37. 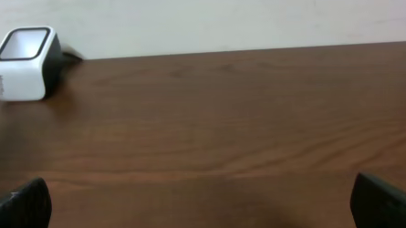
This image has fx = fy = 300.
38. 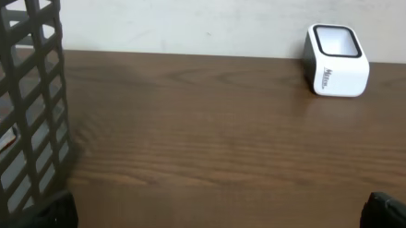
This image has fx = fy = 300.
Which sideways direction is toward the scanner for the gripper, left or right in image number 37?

Left

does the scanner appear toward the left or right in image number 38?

Right

